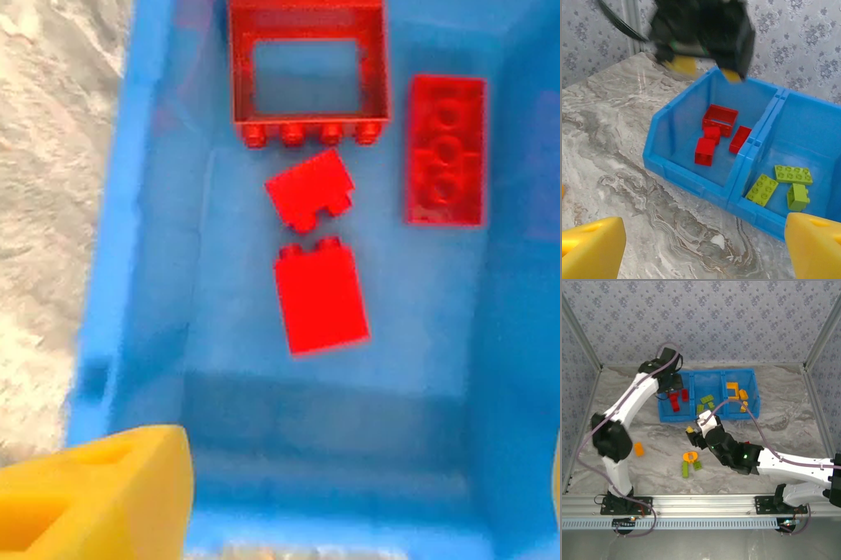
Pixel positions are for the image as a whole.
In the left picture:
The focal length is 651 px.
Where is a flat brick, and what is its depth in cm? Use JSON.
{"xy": [445, 148], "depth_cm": 28.0}
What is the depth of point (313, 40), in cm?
29.2
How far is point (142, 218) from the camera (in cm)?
18.2
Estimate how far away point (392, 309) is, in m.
0.290
